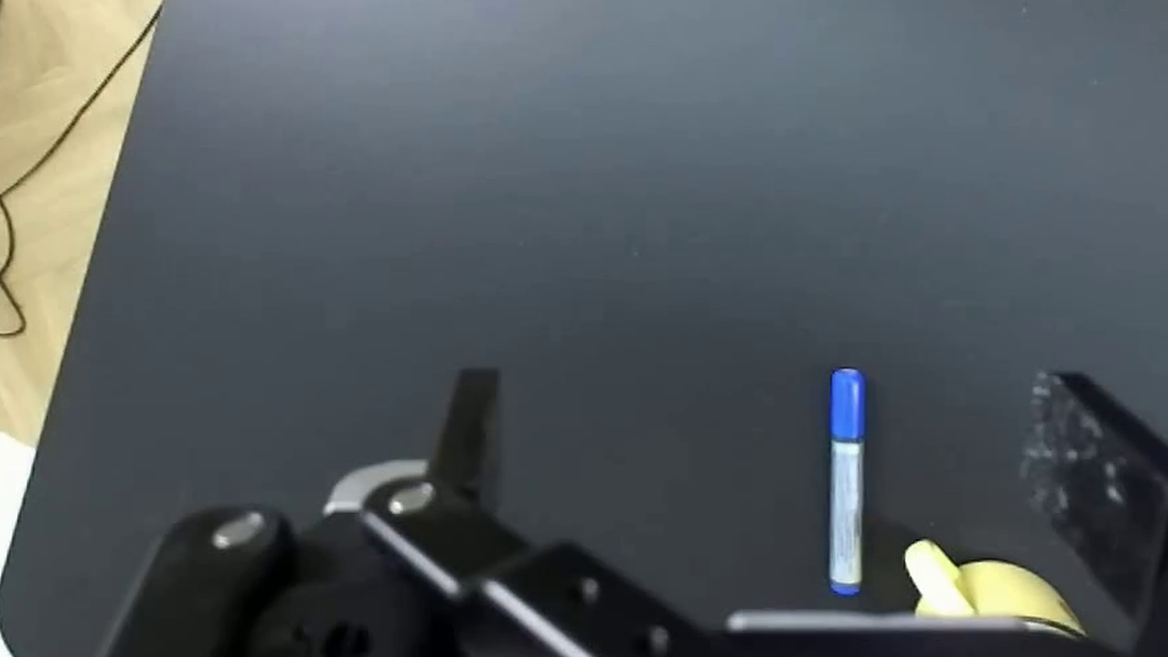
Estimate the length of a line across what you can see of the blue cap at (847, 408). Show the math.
Actual size ≈ 4.0 cm
Edges: (847, 369), (847, 440)
Apparent size = 440 − 369 = 71 px
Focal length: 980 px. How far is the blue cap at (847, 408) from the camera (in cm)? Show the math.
Depth = focal length × actual size ÷ apparent size = 980 × 4.0 ÷ 71 = 55.2 cm
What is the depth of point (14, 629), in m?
0.71
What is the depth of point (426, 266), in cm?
60.4
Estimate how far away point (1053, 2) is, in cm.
50.9
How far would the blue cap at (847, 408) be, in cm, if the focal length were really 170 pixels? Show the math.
Depth = focal length × actual size ÷ apparent size = 170 × 4.0 ÷ 71 = 9.6 cm
